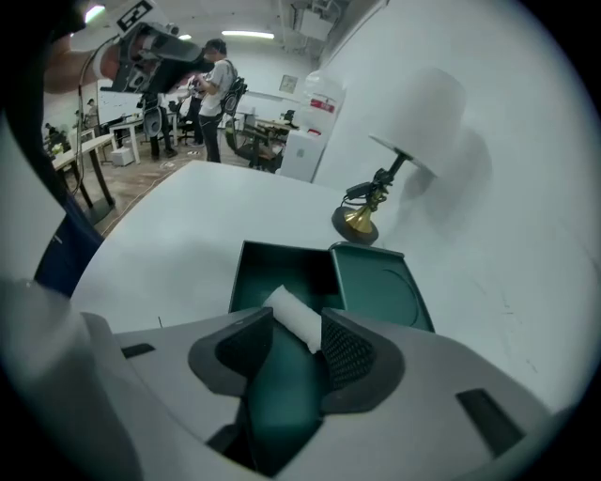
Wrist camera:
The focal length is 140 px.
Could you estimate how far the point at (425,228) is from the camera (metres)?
0.245 metres
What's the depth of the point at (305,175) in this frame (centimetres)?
117.6 centimetres
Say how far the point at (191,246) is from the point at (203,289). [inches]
3.2 inches
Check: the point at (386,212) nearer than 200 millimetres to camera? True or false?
False
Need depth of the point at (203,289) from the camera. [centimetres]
16.8 centimetres
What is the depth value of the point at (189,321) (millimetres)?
135 millimetres
